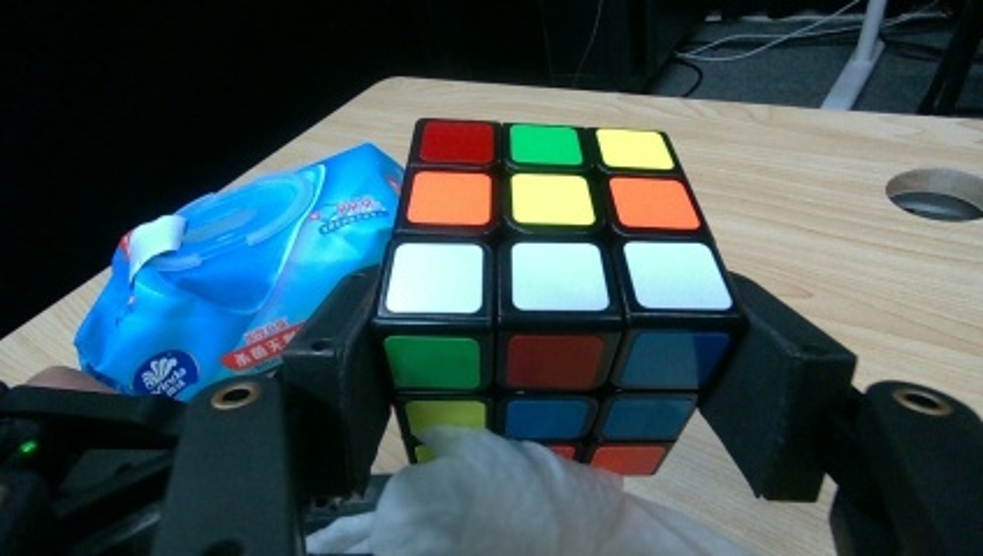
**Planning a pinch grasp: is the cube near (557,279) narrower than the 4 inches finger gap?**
yes

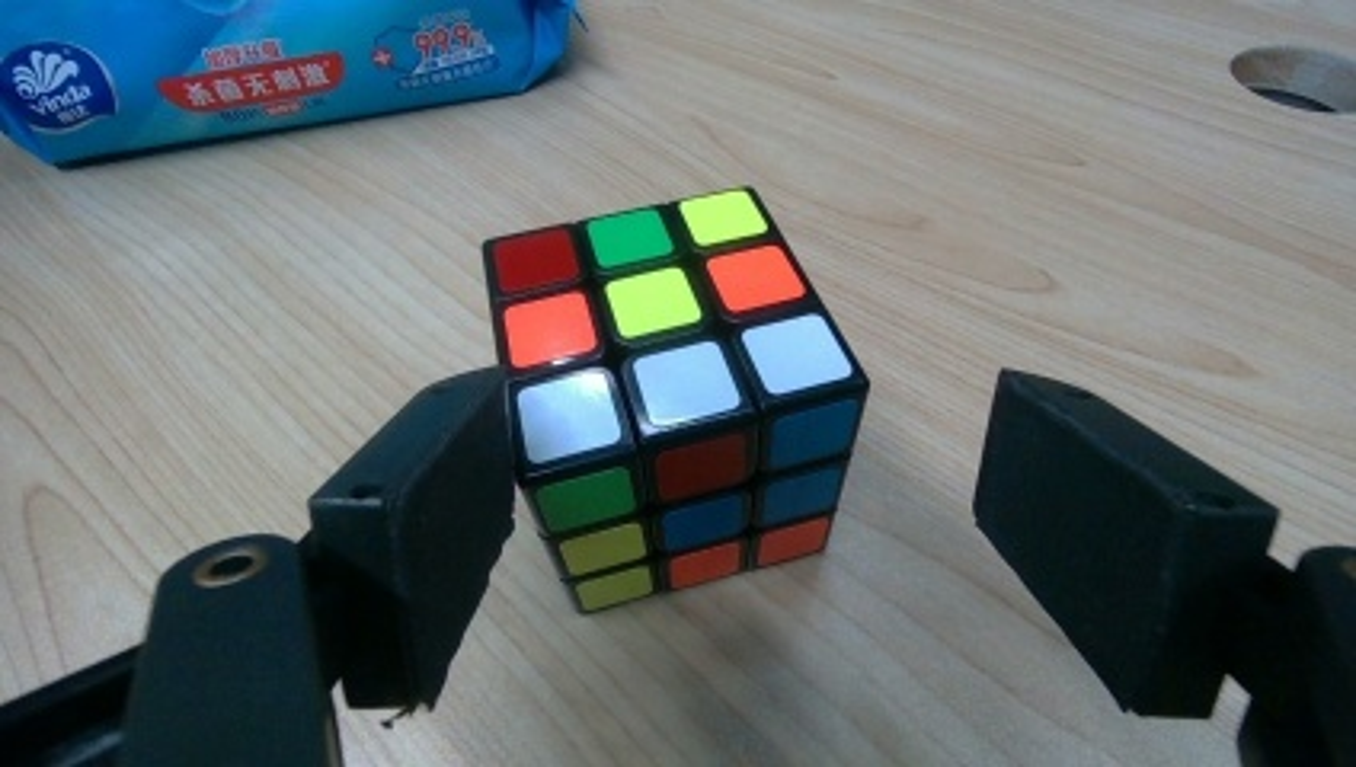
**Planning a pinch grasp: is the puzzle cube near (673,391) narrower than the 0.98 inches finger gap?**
no

